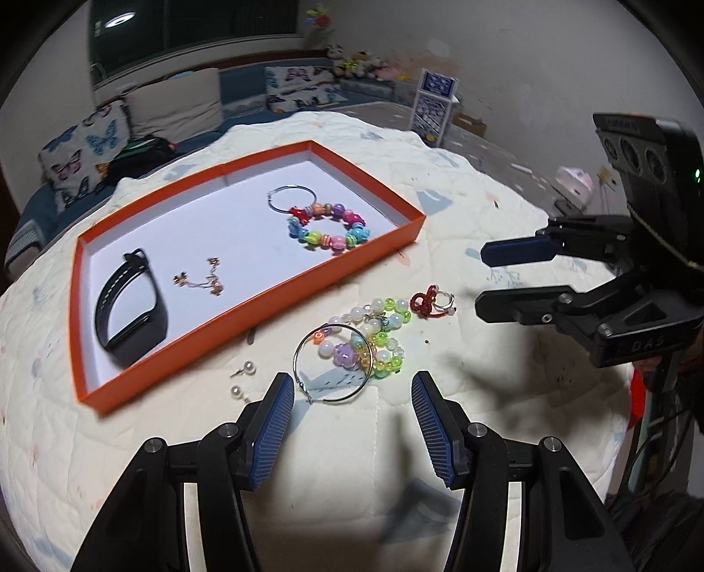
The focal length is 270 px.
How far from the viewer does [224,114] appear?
131.7 cm

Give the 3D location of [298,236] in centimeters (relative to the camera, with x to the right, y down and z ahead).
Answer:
(-4.7, -6.0, 22.5)

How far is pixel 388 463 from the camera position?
13.2 cm

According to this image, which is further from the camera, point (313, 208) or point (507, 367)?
point (313, 208)

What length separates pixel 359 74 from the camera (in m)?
1.559

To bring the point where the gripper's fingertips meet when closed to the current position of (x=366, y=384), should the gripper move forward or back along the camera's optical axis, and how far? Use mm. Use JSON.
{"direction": "forward", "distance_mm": 29}

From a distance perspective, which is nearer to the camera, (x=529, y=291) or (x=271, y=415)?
(x=271, y=415)

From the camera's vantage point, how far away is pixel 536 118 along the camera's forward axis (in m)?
1.099

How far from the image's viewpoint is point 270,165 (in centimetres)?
27.9

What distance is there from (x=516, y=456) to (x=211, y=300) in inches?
7.83

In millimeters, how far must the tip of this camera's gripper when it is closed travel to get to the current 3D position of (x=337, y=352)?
38

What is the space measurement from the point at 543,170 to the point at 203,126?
2.170m

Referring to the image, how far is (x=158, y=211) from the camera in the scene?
0.221m

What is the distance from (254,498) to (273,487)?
13 mm

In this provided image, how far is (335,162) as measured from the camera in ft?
0.910

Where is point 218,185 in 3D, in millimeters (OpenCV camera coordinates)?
(-149, -135, 253)

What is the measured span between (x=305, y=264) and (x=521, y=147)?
6.211ft

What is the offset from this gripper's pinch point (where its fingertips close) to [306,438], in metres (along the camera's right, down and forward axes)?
(-0.025, 0.039, 0.006)

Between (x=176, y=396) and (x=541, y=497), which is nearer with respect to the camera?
(x=541, y=497)

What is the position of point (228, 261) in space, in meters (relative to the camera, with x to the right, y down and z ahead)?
(-0.100, -0.036, 0.200)

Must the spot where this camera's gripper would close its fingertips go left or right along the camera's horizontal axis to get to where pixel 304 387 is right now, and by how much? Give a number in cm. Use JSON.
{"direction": "left", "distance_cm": 2.9}

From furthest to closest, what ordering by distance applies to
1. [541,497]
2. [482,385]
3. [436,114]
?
[436,114] > [482,385] > [541,497]

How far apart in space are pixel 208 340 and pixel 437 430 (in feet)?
0.442

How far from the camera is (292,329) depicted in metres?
0.176

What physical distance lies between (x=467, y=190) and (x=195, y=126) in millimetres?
1667

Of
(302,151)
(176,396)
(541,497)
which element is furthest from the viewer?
(302,151)

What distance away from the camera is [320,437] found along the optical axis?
138 mm
